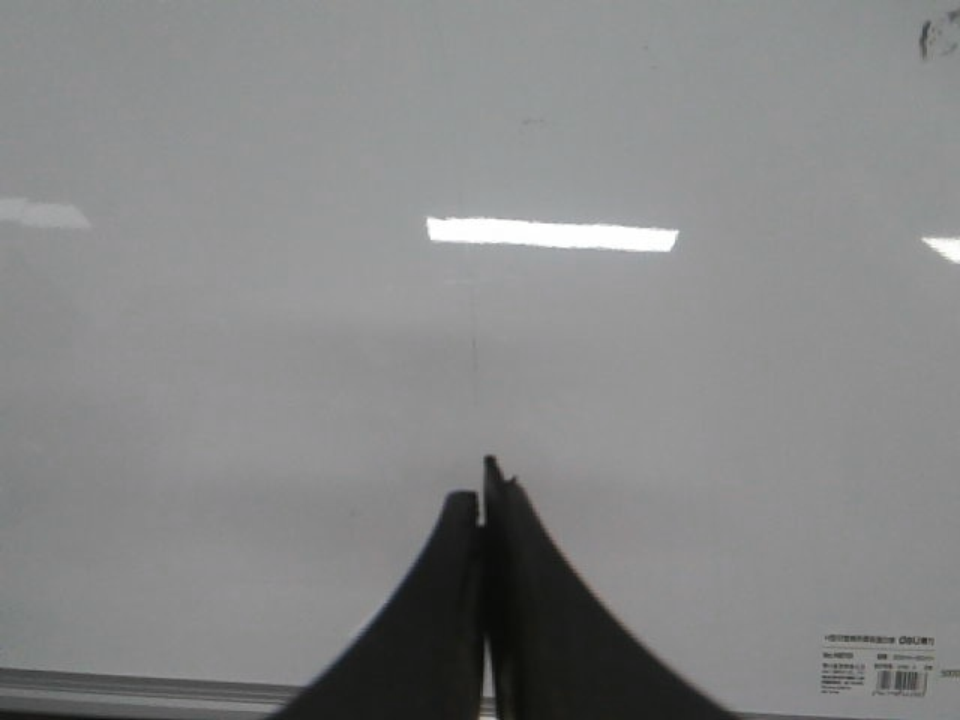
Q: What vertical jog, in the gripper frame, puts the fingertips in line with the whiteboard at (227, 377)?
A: 2.2 inches down
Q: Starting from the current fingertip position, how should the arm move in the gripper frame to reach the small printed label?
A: 6.9 inches to the right, 6.9 inches down, 6.3 inches forward
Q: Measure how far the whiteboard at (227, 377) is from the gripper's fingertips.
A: approx. 9.1 inches
